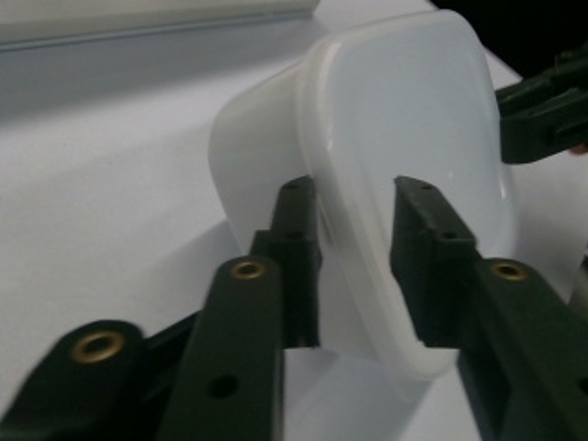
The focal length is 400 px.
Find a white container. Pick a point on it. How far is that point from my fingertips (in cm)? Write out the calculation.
Where the fingertips would meet: at (365, 243), depth ≈ 11.2 cm
White container: at (375, 114), depth ≈ 12.9 cm
Ahead = object depth − fingertip depth = 12.9 − 11.2 = 1.7 cm
Right of the fingertips ≈ 0.5 cm
Down from the fingertips ≈ -4.1 cm
Total distance = √(ahead² + right² + down²) = √(1.7² + 0.5² + (-4.1)²) = 4.5 cm
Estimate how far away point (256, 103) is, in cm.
13.2
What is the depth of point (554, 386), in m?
0.05
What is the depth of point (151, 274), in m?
0.16
